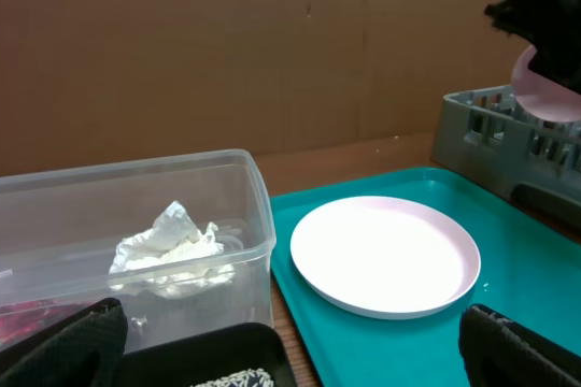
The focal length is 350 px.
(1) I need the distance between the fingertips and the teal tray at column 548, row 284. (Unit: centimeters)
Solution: approximately 33.5cm
